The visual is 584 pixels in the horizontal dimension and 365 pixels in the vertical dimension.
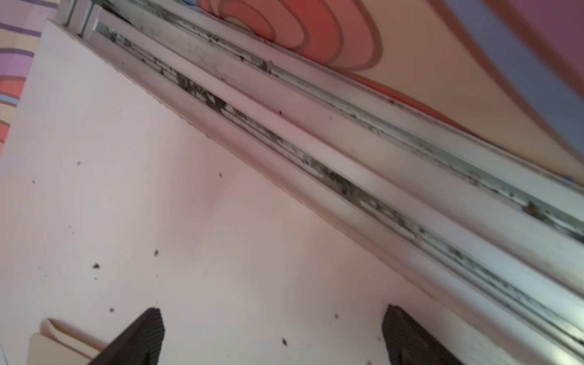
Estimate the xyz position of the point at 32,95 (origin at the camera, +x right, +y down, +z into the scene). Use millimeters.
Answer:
(-240, -76, 205)

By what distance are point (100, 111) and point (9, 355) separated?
0.223 m

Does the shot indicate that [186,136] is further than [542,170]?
Yes

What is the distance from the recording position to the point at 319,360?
11.1cm

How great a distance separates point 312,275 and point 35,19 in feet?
1.115

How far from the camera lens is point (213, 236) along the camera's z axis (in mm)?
132

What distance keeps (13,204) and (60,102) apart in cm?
10.7

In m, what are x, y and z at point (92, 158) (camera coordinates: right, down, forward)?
(-0.151, -0.017, 0.173)

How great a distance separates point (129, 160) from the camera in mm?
159

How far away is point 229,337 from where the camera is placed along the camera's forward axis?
0.413ft

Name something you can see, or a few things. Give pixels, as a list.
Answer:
- aluminium rail [350, 144]

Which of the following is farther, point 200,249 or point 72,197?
point 72,197

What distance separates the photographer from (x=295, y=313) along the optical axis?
4.54 inches

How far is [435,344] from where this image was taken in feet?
0.248

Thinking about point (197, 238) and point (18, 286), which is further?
point (18, 286)

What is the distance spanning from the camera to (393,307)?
0.307ft

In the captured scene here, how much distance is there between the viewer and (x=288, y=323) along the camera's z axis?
0.116 meters

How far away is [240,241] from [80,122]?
0.549ft
